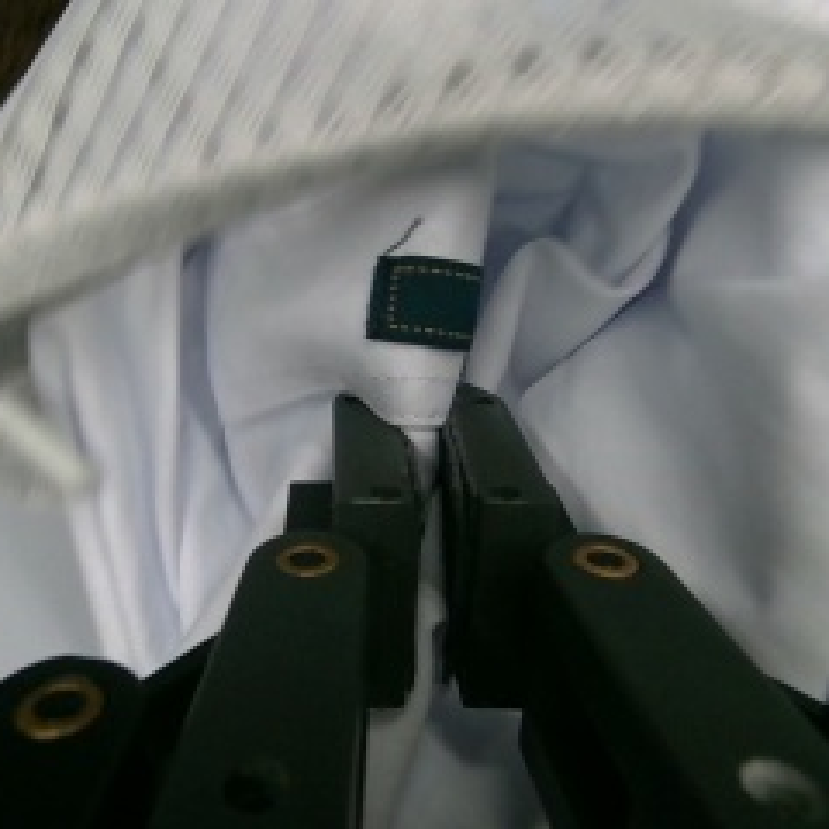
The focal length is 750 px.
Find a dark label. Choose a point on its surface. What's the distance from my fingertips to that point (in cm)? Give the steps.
Where the fingertips would meet: pixel (406, 457), depth ≈ 11.2 cm
Dark label: pixel (430, 298), depth ≈ 9.3 cm
Ahead = object depth - fingertip depth = 9.3 - 11.2 = -1.9 cm
Right of the fingertips ≈ 0.1 cm
Down from the fingertips ≈ -2.1 cm
Distance = √(ahead² + right² + down²) = √((-1.9)² + 0.1² + (-2.1)²) = 2.8 cm
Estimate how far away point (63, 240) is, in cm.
8.7
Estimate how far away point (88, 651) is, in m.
0.161
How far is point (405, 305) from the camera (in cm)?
9.3
